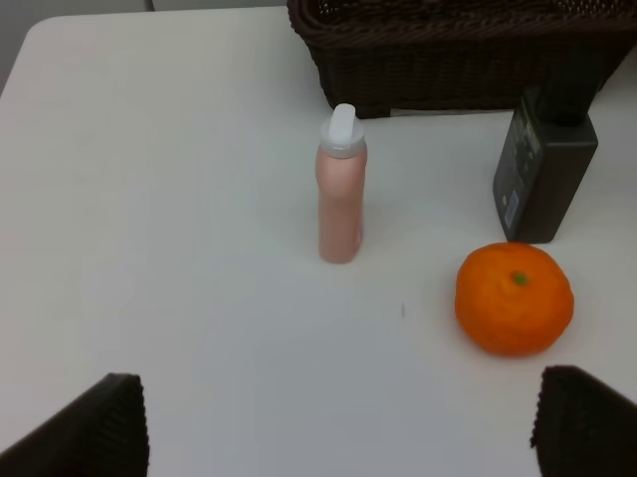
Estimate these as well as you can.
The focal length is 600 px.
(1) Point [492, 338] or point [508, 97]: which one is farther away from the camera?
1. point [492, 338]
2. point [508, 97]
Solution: 2
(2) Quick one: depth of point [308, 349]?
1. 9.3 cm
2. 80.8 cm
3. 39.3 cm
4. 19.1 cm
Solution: 3
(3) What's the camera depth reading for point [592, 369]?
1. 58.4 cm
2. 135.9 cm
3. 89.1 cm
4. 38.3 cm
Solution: 4
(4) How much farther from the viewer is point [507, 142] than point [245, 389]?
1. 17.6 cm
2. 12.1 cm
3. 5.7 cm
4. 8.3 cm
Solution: 3
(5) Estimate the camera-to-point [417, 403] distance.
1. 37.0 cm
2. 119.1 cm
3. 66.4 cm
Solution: 1
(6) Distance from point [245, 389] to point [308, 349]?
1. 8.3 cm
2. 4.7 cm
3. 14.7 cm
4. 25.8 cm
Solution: 2
